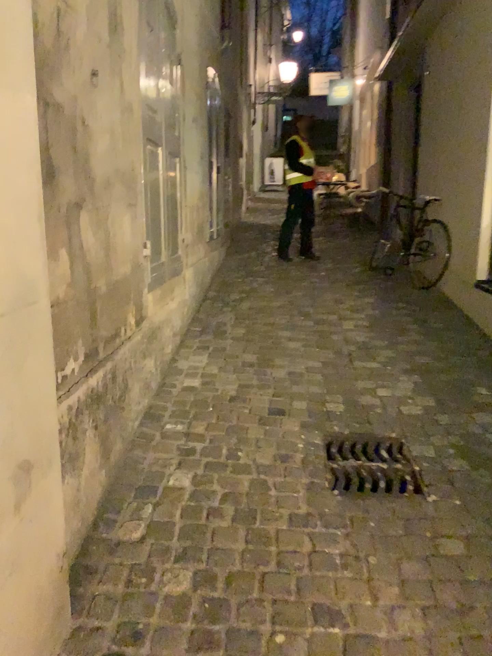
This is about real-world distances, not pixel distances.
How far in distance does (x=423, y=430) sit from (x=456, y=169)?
2719 mm

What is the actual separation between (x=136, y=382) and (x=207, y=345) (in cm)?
112

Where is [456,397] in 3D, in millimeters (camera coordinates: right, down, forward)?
(1145, 414, 2951)

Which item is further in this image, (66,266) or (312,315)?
(312,315)

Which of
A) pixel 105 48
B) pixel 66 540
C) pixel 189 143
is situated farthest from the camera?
pixel 189 143

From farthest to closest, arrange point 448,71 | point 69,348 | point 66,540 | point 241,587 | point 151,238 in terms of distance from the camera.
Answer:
point 448,71 → point 151,238 → point 69,348 → point 241,587 → point 66,540

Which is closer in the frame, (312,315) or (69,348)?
(69,348)

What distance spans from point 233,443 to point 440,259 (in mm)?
3234

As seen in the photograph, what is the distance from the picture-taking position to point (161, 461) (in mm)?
2301

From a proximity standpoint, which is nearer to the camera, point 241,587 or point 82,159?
point 241,587

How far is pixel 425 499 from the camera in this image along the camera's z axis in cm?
211

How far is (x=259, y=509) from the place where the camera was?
2025 mm

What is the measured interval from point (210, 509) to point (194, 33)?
3.95 m

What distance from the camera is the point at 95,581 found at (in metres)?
1.66

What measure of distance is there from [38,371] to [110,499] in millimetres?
943

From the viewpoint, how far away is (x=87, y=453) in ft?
6.22

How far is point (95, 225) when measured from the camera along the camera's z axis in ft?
6.64

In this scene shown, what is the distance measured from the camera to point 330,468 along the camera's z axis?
233 centimetres

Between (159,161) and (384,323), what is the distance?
2206 millimetres

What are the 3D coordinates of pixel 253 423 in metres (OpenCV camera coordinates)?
(0.04, 0.50, 2.69)

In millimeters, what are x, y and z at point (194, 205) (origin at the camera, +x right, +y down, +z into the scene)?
(-442, -1020, 4793)

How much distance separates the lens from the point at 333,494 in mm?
2145

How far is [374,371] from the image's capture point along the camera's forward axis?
11.0ft
